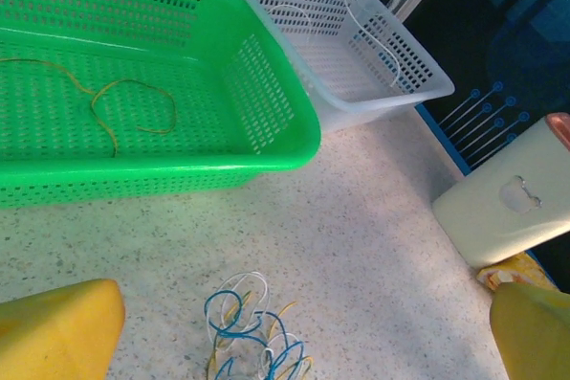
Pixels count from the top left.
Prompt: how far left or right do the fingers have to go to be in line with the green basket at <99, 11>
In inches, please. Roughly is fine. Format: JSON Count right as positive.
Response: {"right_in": -9}

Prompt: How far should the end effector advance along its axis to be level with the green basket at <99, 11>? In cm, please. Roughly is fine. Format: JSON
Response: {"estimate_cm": 35}

